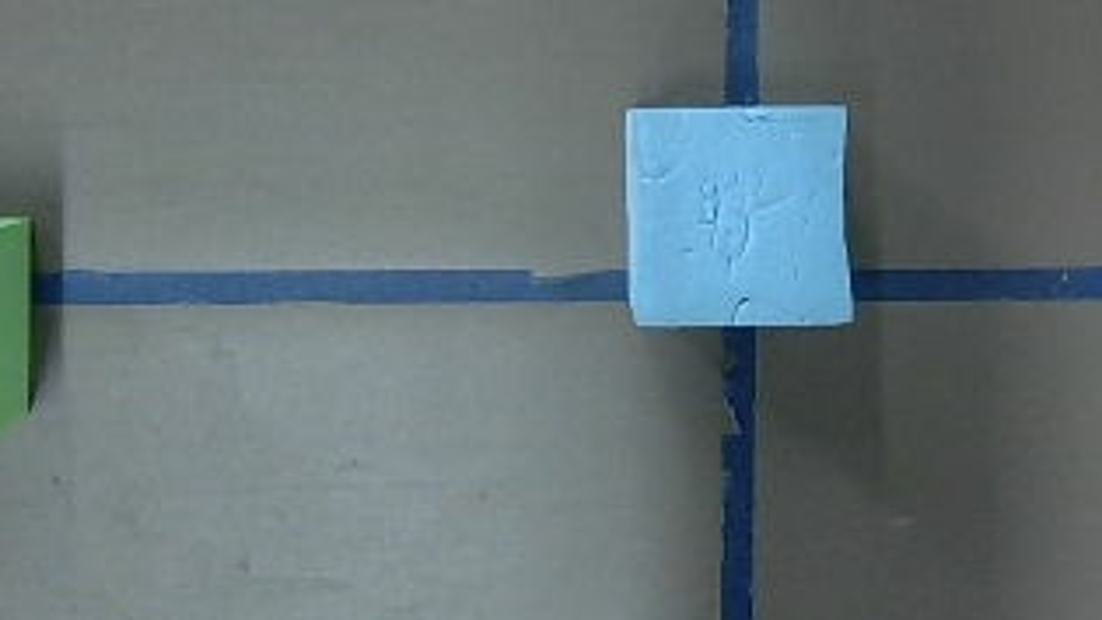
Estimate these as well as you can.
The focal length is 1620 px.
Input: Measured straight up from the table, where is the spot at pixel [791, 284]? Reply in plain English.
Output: Measured up from the table, the spot at pixel [791, 284] is at 6.0 cm.
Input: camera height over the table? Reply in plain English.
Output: The camera is 50.0 cm above the table.
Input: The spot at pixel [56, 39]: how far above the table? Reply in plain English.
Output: Relative to the table, the height of the spot at pixel [56, 39] is 0.0 cm.
